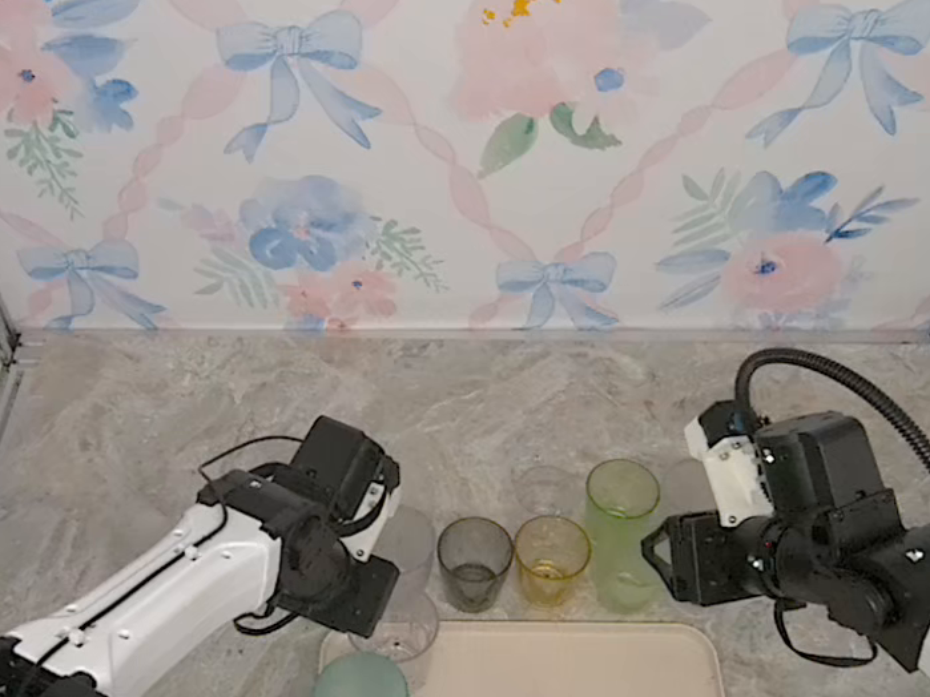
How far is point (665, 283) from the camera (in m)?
1.24
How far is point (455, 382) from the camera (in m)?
1.21
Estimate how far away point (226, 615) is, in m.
0.60
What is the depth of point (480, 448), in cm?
114.2
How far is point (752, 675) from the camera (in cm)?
95.9
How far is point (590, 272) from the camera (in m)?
1.22
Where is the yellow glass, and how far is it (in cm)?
(548, 559), 101.4 cm
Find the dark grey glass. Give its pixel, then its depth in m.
(475, 552), 1.016 m
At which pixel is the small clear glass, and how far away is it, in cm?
(548, 491), 107.7 cm
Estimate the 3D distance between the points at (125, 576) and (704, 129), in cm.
81.2
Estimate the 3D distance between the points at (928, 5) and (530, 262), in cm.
48.1
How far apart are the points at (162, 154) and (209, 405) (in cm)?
28.8
